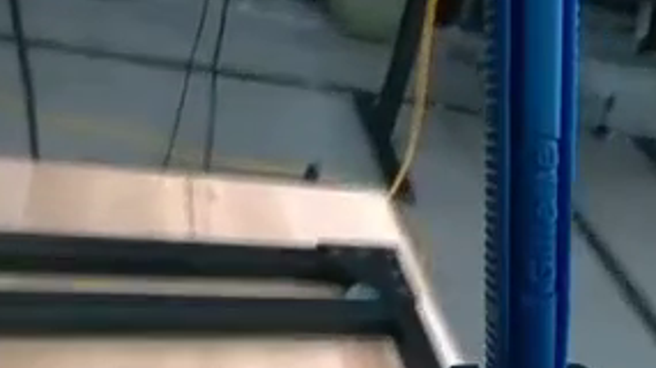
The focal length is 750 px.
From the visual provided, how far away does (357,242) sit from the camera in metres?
0.55

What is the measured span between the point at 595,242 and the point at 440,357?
2089 millimetres

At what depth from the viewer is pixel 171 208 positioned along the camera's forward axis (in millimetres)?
551

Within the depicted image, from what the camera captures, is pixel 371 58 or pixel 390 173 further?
pixel 371 58

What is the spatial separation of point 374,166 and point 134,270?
2.04 metres

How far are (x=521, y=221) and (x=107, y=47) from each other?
9.457 ft

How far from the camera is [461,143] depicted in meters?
2.73

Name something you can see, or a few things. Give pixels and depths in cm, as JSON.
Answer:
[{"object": "blue stick", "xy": [528, 150], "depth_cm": 8.2}]

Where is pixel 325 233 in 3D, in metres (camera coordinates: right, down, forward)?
(0.000, 0.037, 0.562)

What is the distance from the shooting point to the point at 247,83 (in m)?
2.81

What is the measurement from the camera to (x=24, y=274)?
46.4cm

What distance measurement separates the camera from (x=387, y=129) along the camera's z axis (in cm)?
264.0

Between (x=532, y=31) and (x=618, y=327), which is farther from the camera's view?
(x=618, y=327)

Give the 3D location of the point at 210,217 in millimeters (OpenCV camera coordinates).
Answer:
(-80, 25, 551)

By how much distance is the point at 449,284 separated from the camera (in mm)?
1959

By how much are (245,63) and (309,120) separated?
1.459 feet

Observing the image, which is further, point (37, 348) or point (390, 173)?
point (390, 173)

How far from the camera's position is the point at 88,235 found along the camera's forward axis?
1.612 ft
